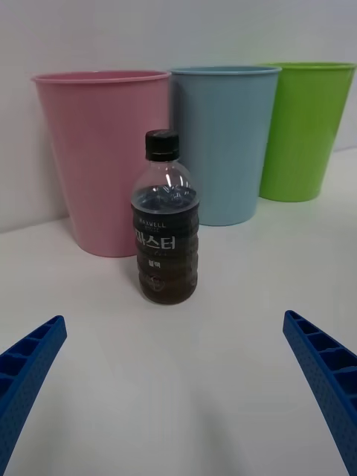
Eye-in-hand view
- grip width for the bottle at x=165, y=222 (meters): 0.065
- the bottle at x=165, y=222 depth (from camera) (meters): 0.270
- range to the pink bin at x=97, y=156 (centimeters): 32.9
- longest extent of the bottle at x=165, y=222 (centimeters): 18.4
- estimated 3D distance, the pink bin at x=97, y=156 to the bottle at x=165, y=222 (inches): 5.0
